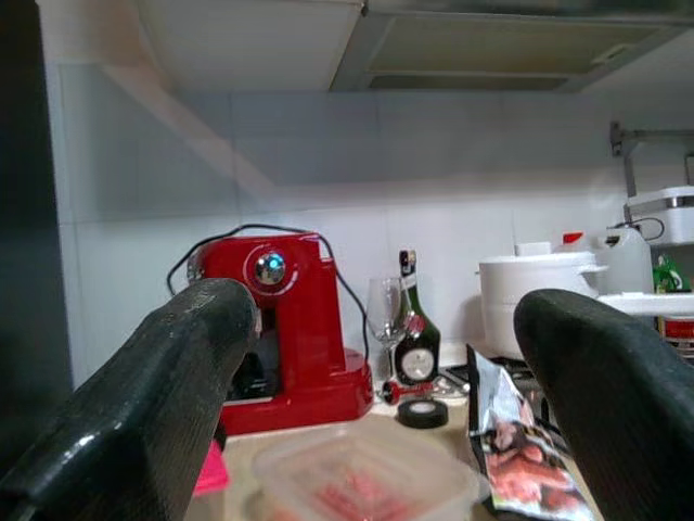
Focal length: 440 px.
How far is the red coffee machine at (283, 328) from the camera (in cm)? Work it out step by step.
True size: about 27.2 cm
Edges: (265, 237), (302, 424)
Size in pixels = sqrt((302 - 265)^2 + (424 - 237)^2) = 191 px
Depth = focal length * true size / size in pixels = 440 * 27.2 / 191 = 62.7 cm
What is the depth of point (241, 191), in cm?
83.9
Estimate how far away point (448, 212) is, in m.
0.910
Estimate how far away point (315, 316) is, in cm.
65.0
